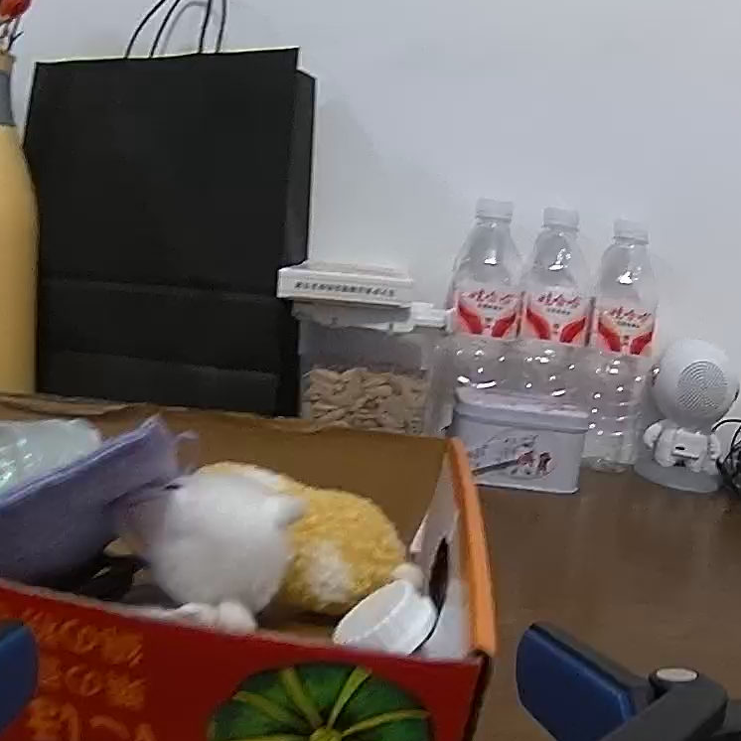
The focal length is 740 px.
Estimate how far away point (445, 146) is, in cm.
62.9
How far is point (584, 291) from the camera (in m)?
0.607
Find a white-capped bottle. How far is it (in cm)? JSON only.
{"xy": [485, 289], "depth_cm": 60.7}
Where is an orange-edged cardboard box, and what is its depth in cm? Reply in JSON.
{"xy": [192, 719], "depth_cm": 19.0}
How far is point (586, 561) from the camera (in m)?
0.421
